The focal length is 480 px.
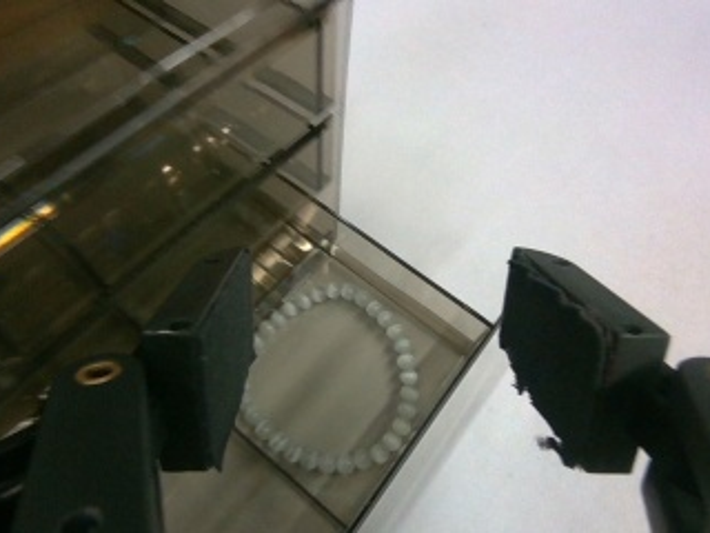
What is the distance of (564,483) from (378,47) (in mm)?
224

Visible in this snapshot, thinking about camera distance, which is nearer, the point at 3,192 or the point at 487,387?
the point at 3,192

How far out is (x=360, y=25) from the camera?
0.273m

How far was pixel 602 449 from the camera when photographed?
0.261 feet

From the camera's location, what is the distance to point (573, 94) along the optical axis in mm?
255

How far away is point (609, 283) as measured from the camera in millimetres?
198

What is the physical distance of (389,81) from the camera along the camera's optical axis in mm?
251

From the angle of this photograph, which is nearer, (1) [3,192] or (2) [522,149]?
(1) [3,192]

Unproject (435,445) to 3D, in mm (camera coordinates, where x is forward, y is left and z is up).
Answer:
(162, -27, -60)

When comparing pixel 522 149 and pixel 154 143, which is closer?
pixel 154 143

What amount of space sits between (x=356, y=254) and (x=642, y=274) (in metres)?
0.118

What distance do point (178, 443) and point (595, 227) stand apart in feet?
0.646

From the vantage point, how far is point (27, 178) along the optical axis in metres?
0.078

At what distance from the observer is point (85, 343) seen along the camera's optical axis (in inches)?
4.20

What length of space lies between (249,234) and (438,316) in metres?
0.081

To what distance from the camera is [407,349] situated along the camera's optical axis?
17.7 cm

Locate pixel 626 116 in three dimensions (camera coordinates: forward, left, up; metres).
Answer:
(0.249, -0.138, 0.076)
